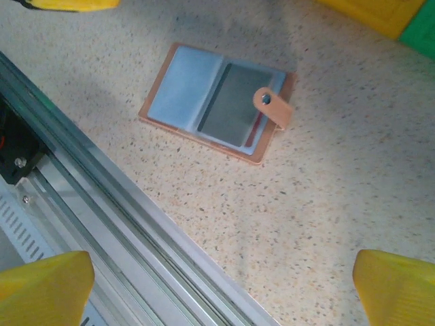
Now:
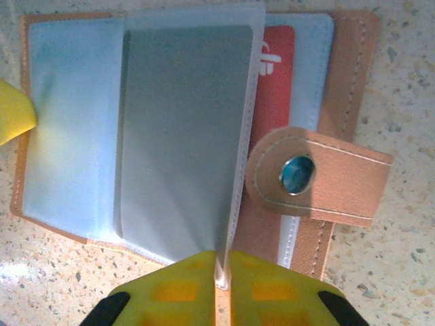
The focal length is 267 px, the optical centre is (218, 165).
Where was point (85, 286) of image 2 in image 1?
[180, 154]
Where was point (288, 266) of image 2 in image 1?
[278, 154]
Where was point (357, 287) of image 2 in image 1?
[299, 168]
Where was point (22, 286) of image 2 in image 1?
[141, 150]
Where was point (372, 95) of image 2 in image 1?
[320, 109]
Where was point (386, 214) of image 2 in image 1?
[314, 145]
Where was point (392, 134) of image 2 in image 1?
[323, 122]
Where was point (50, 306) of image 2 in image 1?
[154, 162]
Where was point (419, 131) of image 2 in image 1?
[330, 122]
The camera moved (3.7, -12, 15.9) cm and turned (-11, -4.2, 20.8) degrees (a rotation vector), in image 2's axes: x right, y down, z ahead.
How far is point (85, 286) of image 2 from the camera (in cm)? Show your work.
Same point in image 1: (180, 154)
Lens distortion: small
Without the rotation = (180, 154) rotated by (11, 4.2, -20.8) degrees = (188, 114)
Shift in y = 114 - 286 = -172 px
Pixels from centre = 114 - 165 = -51 px
Depth = (focal length · move down - pixels from centre · move ahead) / shift = (267 · (-12) - (-51) · 15.9) / (-172) = (-3204 - (-810.9)) / (-172) = -2393.1 / (-172) = 13.9 cm
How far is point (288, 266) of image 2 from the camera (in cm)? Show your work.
Same point in image 1: (278, 154)
Lens distortion: small
Without the rotation = (278, 154) rotated by (11, 4.2, -20.8) degrees = (283, 76)
Shift in y = 76 - 266 = -190 px
Pixels from centre = 76 - 165 = -89 px
Depth = (focal length · move down - pixels from centre · move ahead) / shift = (267 · (-12) - (-89) · 15.9) / (-190) = (-3204 - (-1415.1)) / (-190) = -1788.9 / (-190) = 9.4 cm
